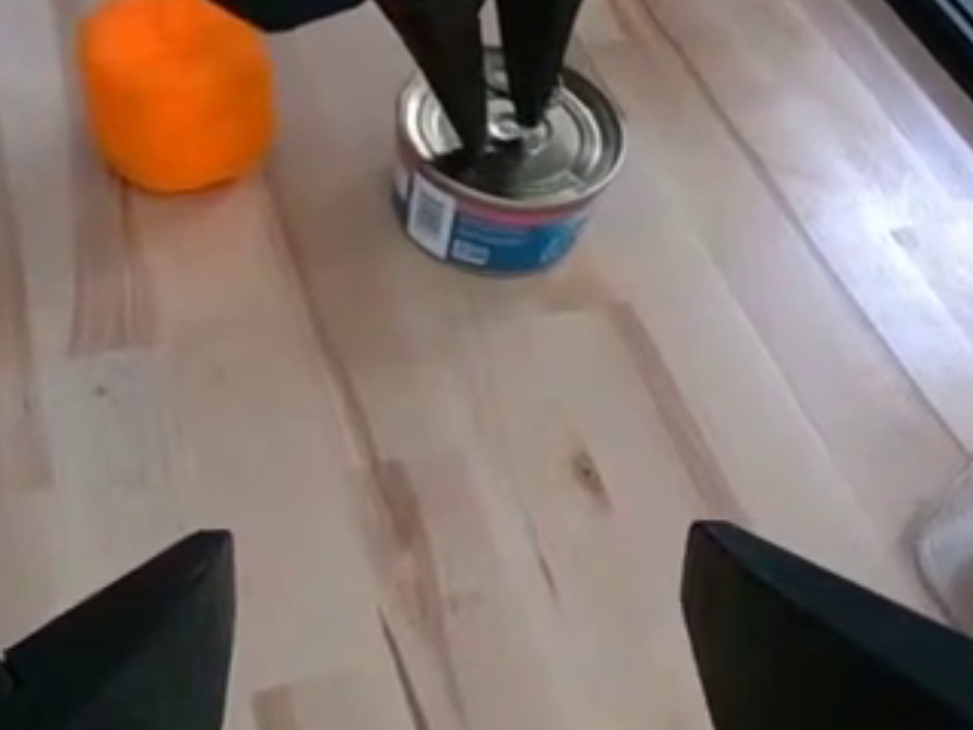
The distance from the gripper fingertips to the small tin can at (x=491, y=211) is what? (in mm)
261

